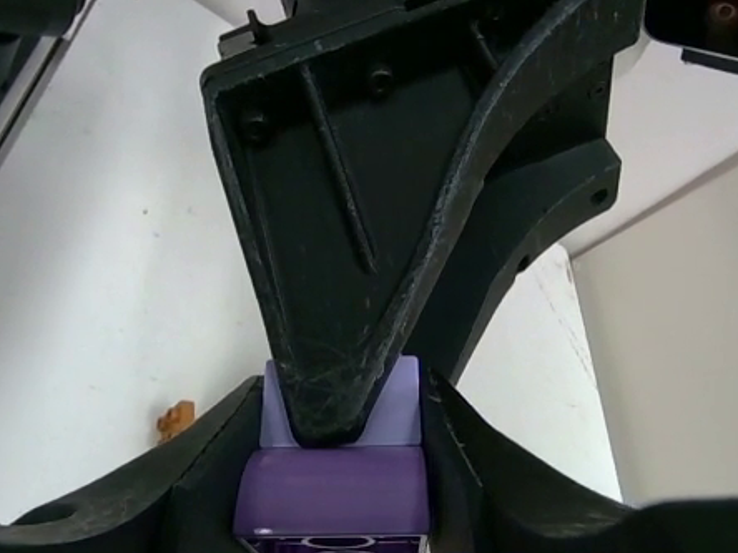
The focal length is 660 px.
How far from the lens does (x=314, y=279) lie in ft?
0.447

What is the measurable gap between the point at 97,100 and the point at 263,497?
1.714ft

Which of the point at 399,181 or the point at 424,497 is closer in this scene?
the point at 424,497

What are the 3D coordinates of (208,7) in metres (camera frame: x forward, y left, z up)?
(0.732, 0.177, 0.296)

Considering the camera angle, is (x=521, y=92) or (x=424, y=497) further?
(x=521, y=92)

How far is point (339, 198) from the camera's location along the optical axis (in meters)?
0.144

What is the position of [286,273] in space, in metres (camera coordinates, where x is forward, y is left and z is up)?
(0.138, 0.017, 0.001)

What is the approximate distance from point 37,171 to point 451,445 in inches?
18.31

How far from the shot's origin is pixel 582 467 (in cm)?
71.8

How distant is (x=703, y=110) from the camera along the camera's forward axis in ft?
2.671

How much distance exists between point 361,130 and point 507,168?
0.061m

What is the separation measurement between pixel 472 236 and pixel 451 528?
10.9 centimetres

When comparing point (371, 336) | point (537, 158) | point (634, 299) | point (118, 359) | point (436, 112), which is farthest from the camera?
point (634, 299)

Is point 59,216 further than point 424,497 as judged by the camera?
Yes

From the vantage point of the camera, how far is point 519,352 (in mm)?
757

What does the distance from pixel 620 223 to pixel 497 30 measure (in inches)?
34.49

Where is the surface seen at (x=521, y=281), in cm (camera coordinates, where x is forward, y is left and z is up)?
(84.7, -19.6, -0.7)

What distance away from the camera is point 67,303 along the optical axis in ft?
1.436

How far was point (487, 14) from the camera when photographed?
0.149 metres

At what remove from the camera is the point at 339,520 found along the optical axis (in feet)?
0.344

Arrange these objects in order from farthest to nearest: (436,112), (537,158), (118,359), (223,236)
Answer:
(223,236), (118,359), (537,158), (436,112)

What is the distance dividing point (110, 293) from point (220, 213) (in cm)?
13.7

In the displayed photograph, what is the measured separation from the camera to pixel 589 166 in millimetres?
193
